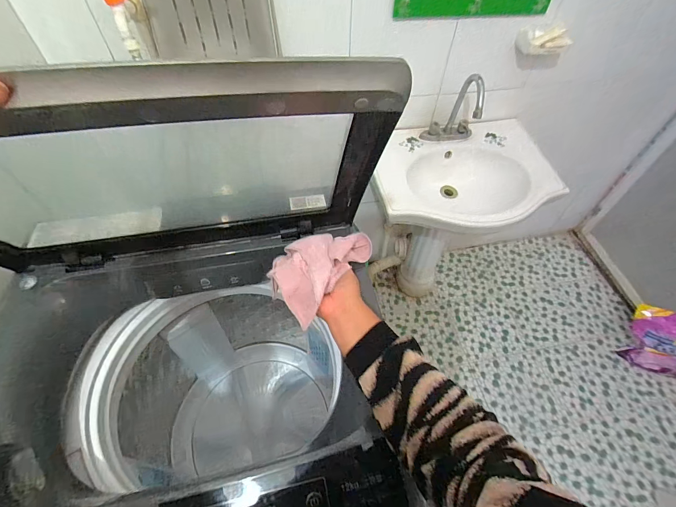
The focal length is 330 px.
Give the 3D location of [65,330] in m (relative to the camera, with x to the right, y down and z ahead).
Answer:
(-0.449, 0.127, 0.550)

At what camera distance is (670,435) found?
4.231 feet

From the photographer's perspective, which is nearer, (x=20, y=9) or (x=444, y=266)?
(x=20, y=9)

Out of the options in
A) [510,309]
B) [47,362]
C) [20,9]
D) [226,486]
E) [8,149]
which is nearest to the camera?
[226,486]

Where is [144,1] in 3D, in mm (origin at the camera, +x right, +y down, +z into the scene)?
(-414, -538, 713)

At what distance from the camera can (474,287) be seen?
1667 mm

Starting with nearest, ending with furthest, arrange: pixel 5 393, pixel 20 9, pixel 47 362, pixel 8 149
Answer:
pixel 5 393, pixel 47 362, pixel 8 149, pixel 20 9

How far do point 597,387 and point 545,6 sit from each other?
4.648ft

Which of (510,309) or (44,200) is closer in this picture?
(44,200)

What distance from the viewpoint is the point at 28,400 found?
47.3cm

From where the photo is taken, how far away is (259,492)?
1.339ft

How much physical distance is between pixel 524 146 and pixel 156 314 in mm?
1145

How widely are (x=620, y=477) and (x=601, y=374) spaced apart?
1.246 ft

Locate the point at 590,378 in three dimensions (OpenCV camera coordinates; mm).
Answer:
(1067, 527, 1407)

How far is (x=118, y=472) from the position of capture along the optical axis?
0.513 m

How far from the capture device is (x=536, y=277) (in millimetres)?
1726

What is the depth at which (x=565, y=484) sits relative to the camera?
3.926 ft

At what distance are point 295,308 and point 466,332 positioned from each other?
4.150 feet

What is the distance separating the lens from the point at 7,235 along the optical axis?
1.996 feet

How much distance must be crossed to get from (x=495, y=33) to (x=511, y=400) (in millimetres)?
1311

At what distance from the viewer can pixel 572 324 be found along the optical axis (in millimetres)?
1567

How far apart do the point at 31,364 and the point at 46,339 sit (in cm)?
4.1

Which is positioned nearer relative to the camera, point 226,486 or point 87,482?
point 226,486
